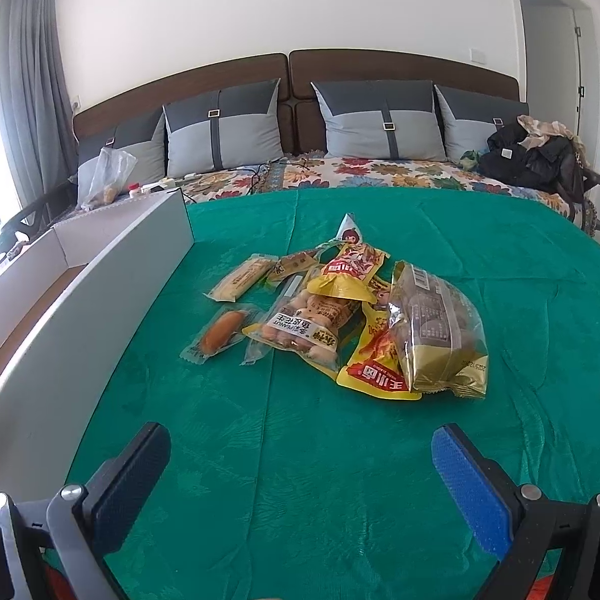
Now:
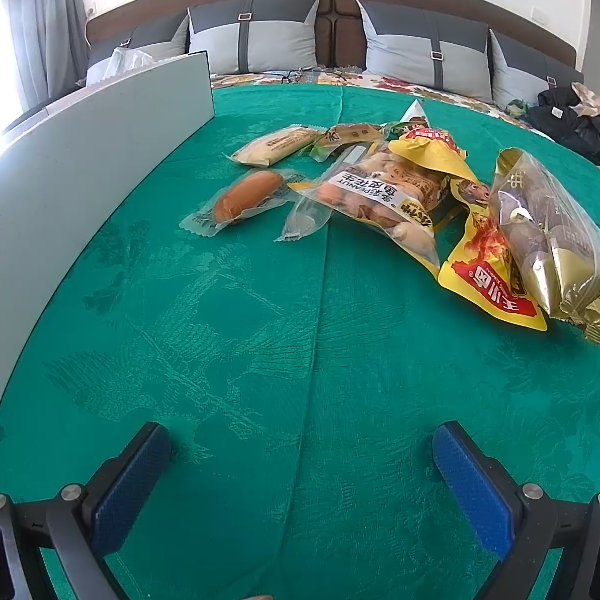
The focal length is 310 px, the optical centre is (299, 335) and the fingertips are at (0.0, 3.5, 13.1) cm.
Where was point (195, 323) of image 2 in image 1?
[195, 421]
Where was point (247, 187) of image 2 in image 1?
[219, 327]
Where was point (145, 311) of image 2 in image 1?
[163, 414]
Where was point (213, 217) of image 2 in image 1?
[201, 349]
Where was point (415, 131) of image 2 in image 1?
[334, 260]
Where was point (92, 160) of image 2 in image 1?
[112, 307]
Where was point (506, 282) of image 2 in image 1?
[393, 369]
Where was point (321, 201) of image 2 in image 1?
[262, 341]
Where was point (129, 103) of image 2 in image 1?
[129, 258]
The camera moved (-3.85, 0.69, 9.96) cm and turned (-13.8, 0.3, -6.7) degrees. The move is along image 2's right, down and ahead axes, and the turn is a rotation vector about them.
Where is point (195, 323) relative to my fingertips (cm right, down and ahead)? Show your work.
Match in image 1: (195, 421)
Lens distortion: small
Corrected for the turn = (195, 421) rotated by (13.8, -0.3, 6.7) degrees = (192, 332)
Parallax in y = 332 - 323 = 9 px, too small to triangulate
Estimated depth ≈ 13.6 cm
Right of the camera = (x - centre x) * depth / focal length = (195 - 299) * 13.6 / 310 = -4.6 cm
Down from the camera = (y - centre y) * depth / focal length = (323 - 335) * 13.6 / 310 = -0.5 cm
Offset = (right, down, depth) - fingertips = (-4.6, -0.5, 13.6) - (0.0, 3.5, 13.1) = (-4.6, -4.0, 0.5) cm
If I closed now, would that point be between the fingertips? no
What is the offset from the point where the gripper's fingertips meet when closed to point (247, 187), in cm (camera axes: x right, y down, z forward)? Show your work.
Match in image 1: (219, 327)
Lens distortion: too large to triangulate
Estimated depth ≈ 17.0 cm
Right of the camera ≈ -3.1 cm
Down from the camera ≈ -8.9 cm
Offset = (right, down, depth) - fingertips = (-3.1, -8.9, 17.0) - (0.0, 3.5, 13.1) = (-3.1, -12.4, 3.9) cm
If I closed now, would that point be between the fingertips? no
